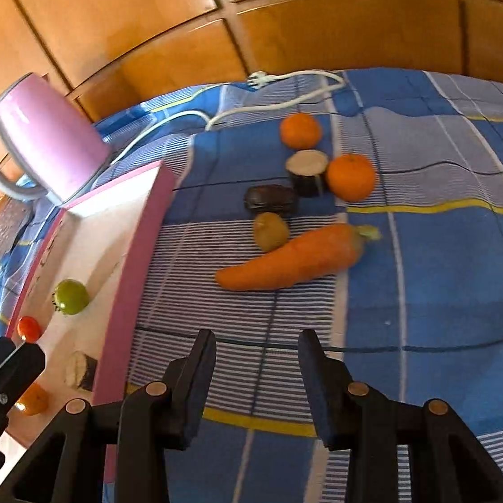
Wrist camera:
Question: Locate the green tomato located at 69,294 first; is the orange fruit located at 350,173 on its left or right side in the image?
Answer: right

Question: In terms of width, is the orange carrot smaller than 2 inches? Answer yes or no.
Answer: yes

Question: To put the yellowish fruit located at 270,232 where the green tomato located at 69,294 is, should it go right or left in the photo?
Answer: left

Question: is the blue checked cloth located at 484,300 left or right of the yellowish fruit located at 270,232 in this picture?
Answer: right

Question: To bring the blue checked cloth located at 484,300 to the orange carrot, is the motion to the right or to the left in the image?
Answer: left

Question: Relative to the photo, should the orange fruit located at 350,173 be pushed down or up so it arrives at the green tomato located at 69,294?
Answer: down

